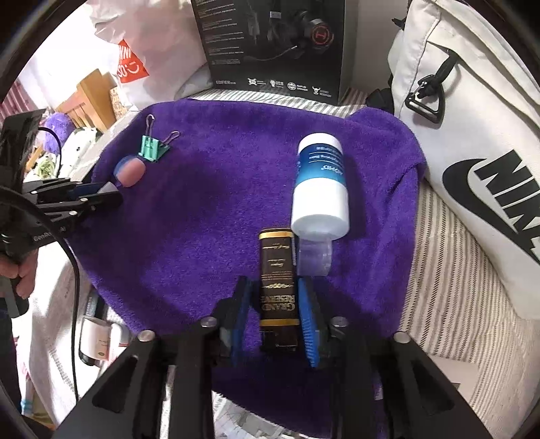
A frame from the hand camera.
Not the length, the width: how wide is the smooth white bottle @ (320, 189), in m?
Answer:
It's about 0.032 meters across.
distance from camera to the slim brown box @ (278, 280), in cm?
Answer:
Approximately 12.1 centimeters.
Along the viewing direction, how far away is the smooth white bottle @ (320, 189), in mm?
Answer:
Looks like 119 millimeters.
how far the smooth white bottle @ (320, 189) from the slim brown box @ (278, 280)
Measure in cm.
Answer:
Approximately 5.9 centimeters.
